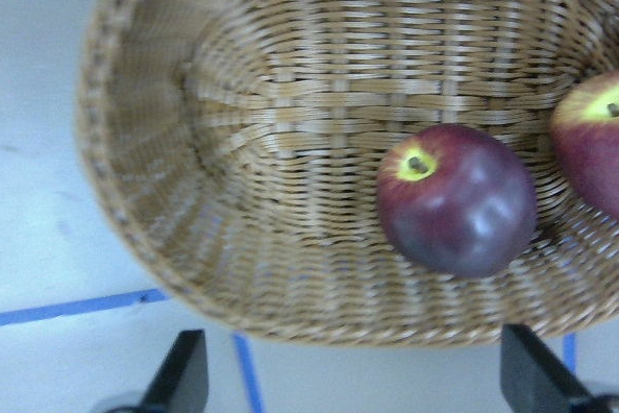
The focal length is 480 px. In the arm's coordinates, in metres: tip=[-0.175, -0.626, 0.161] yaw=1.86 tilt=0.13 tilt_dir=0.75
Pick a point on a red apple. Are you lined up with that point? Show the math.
Red apple: at (456, 199)
Spot straight below the gripper: (322, 209)
Error right in the picture ≈ 0.064 m
Error up in the picture ≈ 0.022 m
Picture right, in the arm's axes = (cos(yaw), sin(yaw)) = (cos(1.86), sin(1.86)) = (-0.285, 0.958)
Picture up, in the arm's axes = (-sin(yaw), cos(yaw)) = (-0.958, -0.285)
Move = error right × picture right + error up × picture up = 0.064 × (-0.285, 0.958) + 0.022 × (-0.958, -0.285) = (-0.039, 0.055) m
New position = tip + move = (-0.175, -0.626) + (-0.039, 0.055) = (-0.214, -0.571) m
Distance to move = √((-0.039)² + 0.055²) = 0.067 m
Lined up (within 0.02 m)? 0.067 ≥ 0.02, so no
